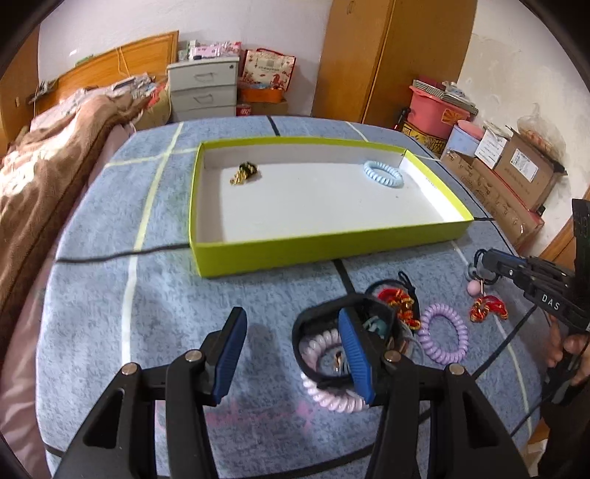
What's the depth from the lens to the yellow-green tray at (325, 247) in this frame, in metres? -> 0.153 m
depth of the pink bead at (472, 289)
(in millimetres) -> 164 mm
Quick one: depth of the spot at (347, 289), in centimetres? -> 15.8 cm
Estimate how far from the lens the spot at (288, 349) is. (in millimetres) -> 126 mm
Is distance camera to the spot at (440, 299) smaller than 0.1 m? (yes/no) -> no
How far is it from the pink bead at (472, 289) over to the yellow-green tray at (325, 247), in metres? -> 0.156 m
